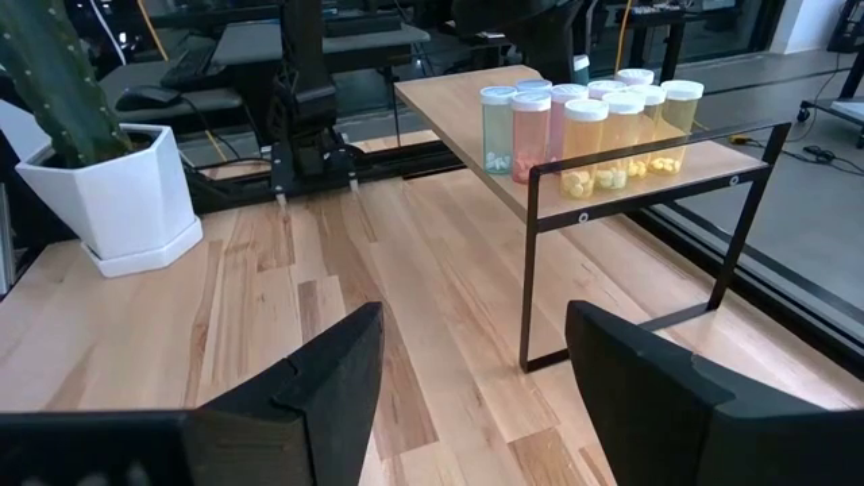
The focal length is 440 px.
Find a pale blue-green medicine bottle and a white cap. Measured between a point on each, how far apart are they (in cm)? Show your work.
Pale blue-green medicine bottle: at (496, 95), depth ≈ 31.1 cm
White cap: at (682, 89), depth ≈ 29.1 cm
Offset in the image plane ≈ 12.2 cm
Depth offset = 31.1 - 29.1 = 2.0 cm
Distance = √(offset in the image plane² + depth offset²) = √(12.2² + 2.0²) = 12.4 cm
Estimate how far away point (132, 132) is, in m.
0.517
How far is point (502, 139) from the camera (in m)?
0.324
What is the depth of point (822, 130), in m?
2.824
